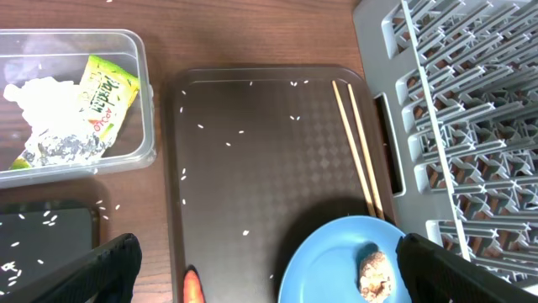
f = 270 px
does the gripper's pointing line pass within 5 centimetres of the chopstick at pixel x=337, y=93
(Y/N) N.
